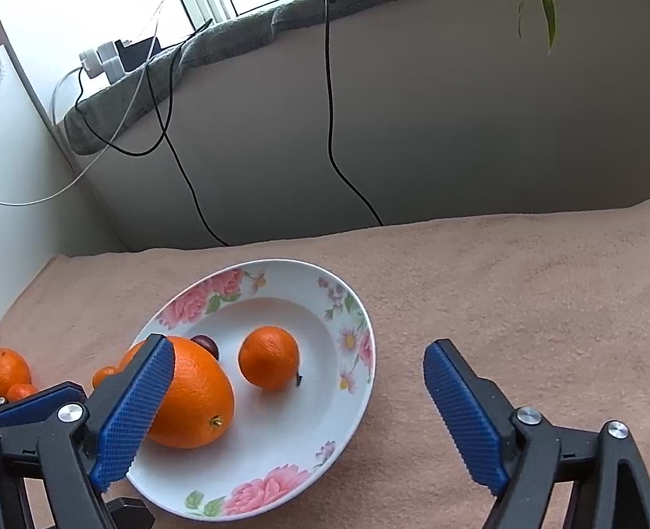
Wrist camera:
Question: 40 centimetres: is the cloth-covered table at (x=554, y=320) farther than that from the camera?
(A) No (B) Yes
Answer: A

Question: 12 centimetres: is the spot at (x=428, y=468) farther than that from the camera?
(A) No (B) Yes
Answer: B

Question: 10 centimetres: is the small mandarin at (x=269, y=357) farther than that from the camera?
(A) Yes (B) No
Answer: A

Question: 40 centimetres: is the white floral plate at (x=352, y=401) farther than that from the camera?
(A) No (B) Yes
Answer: A

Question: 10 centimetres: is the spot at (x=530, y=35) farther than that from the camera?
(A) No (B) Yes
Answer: B

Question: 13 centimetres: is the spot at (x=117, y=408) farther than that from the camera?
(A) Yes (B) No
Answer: B

